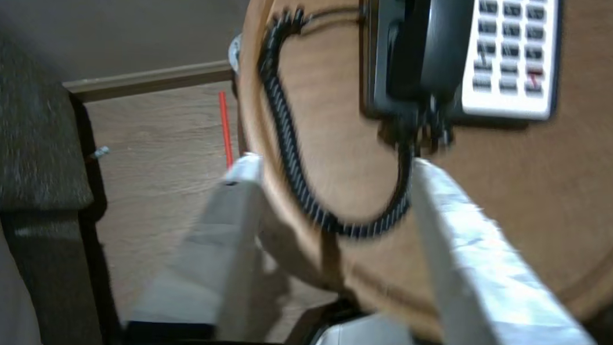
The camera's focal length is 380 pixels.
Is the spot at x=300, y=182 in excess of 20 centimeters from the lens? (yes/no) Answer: Yes
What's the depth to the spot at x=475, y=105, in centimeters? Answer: 29.8 centimeters
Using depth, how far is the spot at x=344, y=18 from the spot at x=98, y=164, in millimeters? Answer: 697 millimeters
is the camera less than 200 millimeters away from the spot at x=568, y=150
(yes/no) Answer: No
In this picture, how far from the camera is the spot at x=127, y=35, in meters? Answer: 0.648 meters
